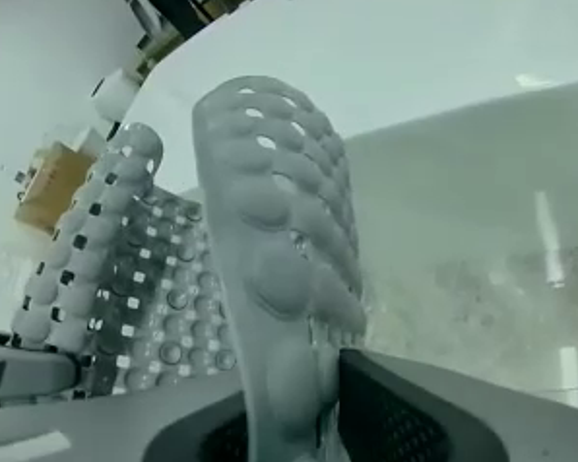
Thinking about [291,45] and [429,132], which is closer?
[429,132]

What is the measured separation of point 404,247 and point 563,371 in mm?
467

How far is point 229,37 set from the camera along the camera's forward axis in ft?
2.732

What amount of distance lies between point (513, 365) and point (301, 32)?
1.042 m

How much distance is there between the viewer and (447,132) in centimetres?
27.8

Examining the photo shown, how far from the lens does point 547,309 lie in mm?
499

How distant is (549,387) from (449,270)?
14.46 inches

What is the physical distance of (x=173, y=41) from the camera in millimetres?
3152

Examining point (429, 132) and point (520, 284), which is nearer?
point (429, 132)

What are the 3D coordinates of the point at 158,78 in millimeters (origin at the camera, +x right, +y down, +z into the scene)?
(-530, -584, 1043)

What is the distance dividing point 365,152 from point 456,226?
0.897ft

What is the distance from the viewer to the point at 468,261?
2.031 ft

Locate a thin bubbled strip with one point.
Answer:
[284,263]

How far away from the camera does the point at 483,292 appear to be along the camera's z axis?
0.603 metres

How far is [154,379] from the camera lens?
23.5 centimetres

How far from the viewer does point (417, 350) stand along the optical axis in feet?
2.181

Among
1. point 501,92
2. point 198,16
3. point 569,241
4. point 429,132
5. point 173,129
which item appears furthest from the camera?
point 198,16

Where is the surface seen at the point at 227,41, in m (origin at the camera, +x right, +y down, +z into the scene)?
(-0.215, -0.604, 0.844)
